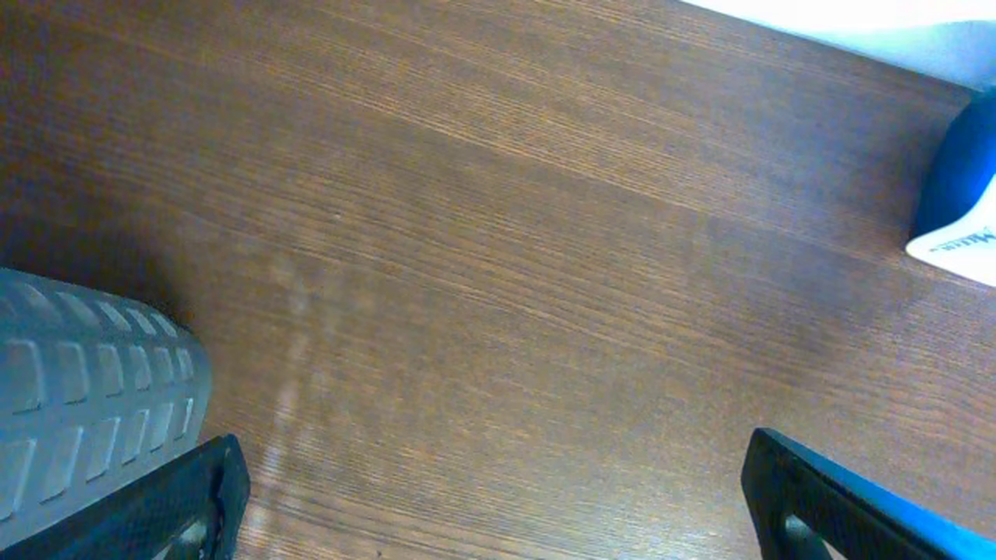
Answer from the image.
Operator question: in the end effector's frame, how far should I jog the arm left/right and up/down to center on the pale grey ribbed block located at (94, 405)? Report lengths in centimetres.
The sideways and vertical offset from the gripper's axis to the pale grey ribbed block located at (94, 405) is 15.9 cm to the left and 5.9 cm down.

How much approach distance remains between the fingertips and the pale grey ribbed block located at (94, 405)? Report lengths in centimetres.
Roughly 8.5 cm.

